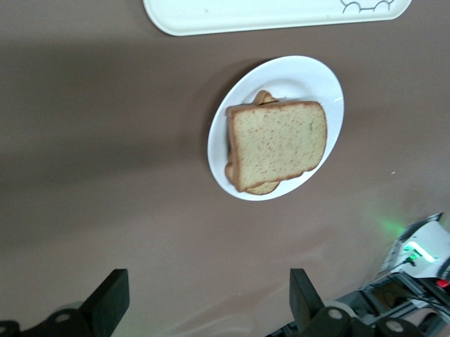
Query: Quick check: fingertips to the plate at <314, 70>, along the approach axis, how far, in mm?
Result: 214
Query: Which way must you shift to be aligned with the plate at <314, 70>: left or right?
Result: right
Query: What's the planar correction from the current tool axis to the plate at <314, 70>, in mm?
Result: right 126, up 179
